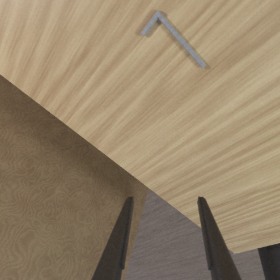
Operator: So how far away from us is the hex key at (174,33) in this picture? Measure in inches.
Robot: The hex key at (174,33) sits about 5.8 inches away.
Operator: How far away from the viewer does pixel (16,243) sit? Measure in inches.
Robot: Estimated at 17.4 inches.
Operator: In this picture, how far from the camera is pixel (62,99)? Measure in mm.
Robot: 218 millimetres from the camera.
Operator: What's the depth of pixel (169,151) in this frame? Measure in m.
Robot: Maybe 0.223 metres.
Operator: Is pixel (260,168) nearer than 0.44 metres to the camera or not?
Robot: yes
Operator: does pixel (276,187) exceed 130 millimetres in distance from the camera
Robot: yes
